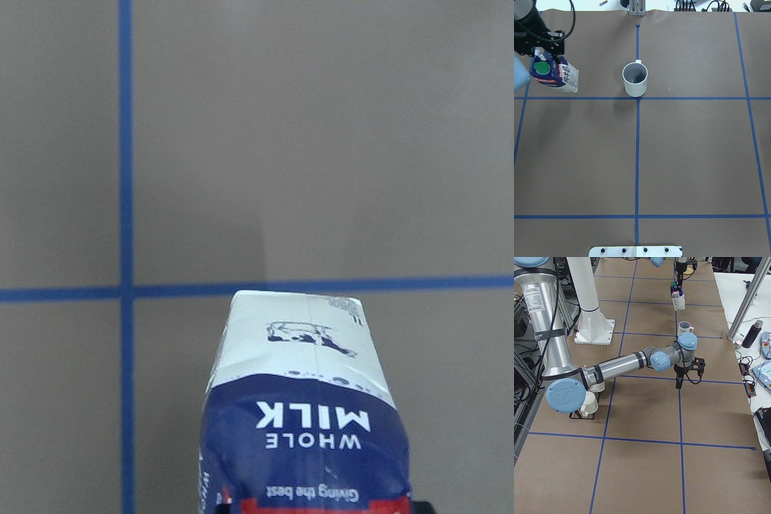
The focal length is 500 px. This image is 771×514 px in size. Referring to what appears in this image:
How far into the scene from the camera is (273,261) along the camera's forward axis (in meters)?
0.389

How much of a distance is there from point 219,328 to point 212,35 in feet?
0.745

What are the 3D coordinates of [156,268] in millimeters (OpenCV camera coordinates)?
(-78, 9, 390)

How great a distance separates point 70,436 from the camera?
15.34 inches

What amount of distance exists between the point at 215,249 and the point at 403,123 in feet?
0.585

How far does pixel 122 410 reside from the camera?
0.389 metres

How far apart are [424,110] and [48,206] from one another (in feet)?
0.988

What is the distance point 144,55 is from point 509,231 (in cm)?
31.9

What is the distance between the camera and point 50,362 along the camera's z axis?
39.0cm

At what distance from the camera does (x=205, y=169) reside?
39.0 cm

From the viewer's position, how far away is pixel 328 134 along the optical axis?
0.389 m

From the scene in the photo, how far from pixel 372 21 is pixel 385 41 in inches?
0.72

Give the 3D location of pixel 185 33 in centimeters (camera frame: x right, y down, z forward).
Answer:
(-5.5, -17.3, 39.0)

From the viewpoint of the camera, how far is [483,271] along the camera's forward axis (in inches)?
15.27

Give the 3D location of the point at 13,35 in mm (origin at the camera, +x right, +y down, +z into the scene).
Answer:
(-185, -168, 390)

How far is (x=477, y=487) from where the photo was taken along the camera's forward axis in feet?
1.271

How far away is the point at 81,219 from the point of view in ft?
1.279

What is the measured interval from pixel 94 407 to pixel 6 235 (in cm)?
14.7
